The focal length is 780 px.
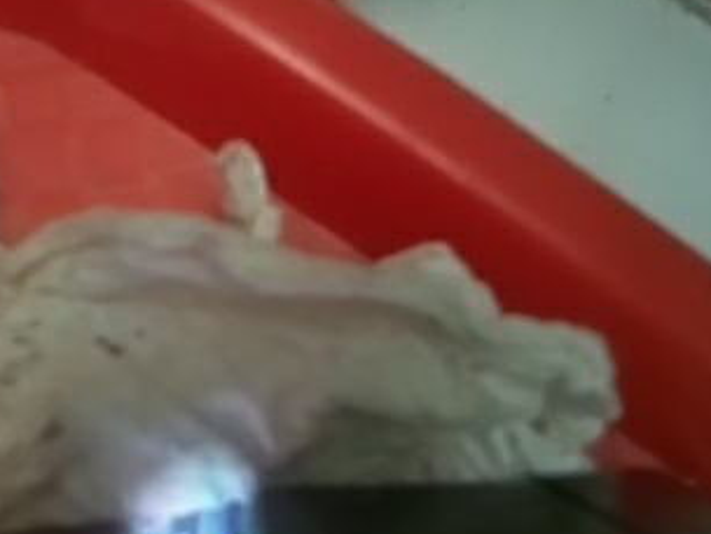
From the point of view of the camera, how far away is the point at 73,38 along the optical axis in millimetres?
89

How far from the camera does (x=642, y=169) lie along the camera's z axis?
11.4cm

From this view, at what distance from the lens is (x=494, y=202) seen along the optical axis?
0.085 metres

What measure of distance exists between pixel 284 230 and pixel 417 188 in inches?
0.68

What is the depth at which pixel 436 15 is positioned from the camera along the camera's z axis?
0.109 m

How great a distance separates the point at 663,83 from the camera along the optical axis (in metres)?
0.118

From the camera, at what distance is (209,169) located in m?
0.093

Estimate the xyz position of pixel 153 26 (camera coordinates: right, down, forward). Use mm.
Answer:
(-22, -27, 85)

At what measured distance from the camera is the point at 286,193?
0.094 meters

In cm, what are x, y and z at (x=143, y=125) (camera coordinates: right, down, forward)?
(-2.5, -1.7, 9.2)

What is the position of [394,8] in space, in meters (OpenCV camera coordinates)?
(0.005, -0.035, 0.108)

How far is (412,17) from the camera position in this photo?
0.355 feet

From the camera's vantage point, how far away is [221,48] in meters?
0.084
